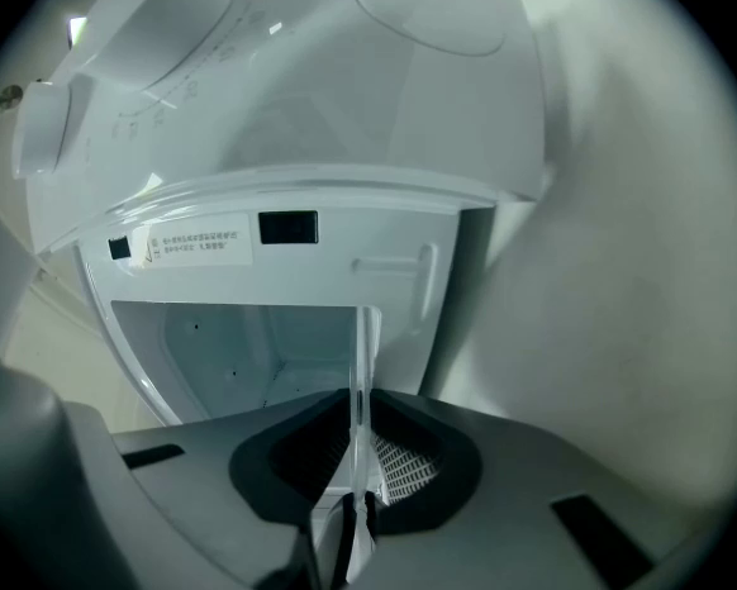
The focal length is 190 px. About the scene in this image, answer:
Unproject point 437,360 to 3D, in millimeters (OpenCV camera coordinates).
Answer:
(44, 41, 115)

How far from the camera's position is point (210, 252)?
60 millimetres

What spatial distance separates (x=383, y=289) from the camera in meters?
0.07

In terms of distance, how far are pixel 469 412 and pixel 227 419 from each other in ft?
0.34

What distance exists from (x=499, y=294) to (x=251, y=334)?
0.36m

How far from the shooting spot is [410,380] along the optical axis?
0.321 ft

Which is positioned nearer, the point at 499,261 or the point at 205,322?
the point at 499,261

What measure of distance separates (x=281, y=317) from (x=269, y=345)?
66mm

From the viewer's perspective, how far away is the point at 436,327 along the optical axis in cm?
8.4

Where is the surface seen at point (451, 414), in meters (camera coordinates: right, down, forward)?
(0.037, 0.052, 0.072)

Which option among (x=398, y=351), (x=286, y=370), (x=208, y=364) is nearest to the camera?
(x=398, y=351)

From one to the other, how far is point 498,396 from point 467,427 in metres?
0.02

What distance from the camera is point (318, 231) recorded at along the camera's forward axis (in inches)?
2.44

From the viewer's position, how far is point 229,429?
0.169 ft

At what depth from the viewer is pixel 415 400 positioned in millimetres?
89

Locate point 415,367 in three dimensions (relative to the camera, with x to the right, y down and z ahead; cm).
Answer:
(2.5, 3.8, 9.4)

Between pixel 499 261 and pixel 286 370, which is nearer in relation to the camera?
pixel 499 261

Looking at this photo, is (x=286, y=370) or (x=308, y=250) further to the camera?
(x=286, y=370)

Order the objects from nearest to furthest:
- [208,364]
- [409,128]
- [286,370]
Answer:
1. [409,128]
2. [208,364]
3. [286,370]

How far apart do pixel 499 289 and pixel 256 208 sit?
0.10 m

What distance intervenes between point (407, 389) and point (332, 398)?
0.05 metres

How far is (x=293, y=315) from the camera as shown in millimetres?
362

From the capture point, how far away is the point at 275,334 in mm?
372
